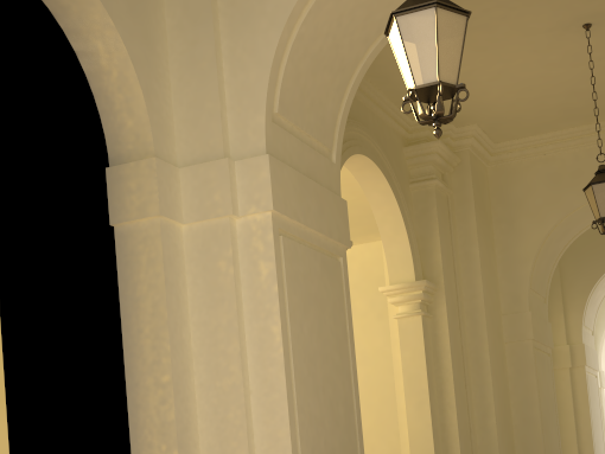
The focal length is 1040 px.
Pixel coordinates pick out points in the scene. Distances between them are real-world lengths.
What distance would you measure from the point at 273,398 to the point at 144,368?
96cm

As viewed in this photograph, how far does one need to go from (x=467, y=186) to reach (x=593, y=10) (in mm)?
3878

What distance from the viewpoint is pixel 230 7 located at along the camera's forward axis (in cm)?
846

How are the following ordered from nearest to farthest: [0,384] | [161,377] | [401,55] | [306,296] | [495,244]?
[401,55] < [161,377] < [306,296] < [495,244] < [0,384]

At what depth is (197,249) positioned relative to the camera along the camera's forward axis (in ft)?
26.4

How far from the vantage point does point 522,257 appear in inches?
620

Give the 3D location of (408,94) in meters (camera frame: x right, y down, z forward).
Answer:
(0.57, -0.70, 5.75)

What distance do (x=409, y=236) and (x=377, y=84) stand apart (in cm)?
201

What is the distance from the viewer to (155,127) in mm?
8104

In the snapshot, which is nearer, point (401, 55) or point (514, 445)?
point (401, 55)

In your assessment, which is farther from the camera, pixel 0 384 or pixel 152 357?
pixel 0 384

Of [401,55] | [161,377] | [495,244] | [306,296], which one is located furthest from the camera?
[495,244]

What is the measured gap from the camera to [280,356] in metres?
7.68

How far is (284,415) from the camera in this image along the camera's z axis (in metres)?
7.57

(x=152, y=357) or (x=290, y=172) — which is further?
(x=290, y=172)

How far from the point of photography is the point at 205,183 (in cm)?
809

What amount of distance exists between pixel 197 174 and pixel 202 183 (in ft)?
0.26

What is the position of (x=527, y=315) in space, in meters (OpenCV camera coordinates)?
(3.38, 1.30, 15.50)

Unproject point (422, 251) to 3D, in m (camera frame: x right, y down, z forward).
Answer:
(1.67, 0.34, 14.59)

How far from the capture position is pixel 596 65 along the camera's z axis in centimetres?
1350

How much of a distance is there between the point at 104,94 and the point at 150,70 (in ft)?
1.23

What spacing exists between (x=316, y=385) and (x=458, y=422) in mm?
6296

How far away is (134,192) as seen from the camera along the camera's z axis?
7.96 metres
